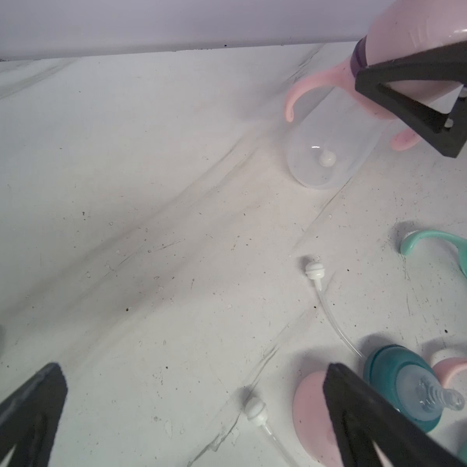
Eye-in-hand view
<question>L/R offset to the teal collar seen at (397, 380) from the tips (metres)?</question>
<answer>Right by 0.171m.</answer>
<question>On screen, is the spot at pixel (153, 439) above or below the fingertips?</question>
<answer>Below.</answer>
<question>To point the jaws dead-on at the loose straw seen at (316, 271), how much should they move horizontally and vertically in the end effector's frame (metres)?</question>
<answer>Right by 0.119m; down by 0.068m.</answer>
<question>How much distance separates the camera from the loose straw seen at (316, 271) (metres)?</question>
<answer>0.268m.</answer>
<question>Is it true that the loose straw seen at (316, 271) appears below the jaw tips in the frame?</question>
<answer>No.</answer>
